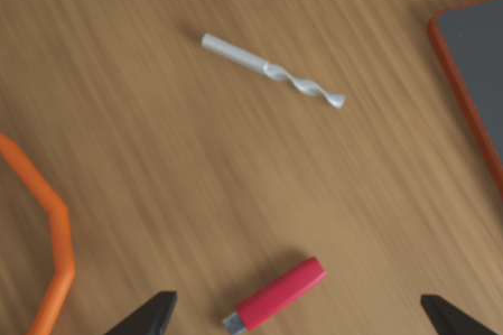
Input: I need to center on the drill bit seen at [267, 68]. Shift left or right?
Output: Left.
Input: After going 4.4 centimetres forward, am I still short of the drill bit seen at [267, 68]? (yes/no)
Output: Yes.
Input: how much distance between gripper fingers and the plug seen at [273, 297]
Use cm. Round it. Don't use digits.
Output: Two centimetres.
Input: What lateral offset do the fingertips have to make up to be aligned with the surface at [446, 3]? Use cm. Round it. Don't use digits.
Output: Right: eight centimetres.
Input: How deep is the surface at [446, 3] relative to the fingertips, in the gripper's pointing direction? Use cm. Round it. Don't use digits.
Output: Eleven centimetres.
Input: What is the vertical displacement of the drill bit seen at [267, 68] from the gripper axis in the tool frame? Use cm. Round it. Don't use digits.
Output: Up: seven centimetres.
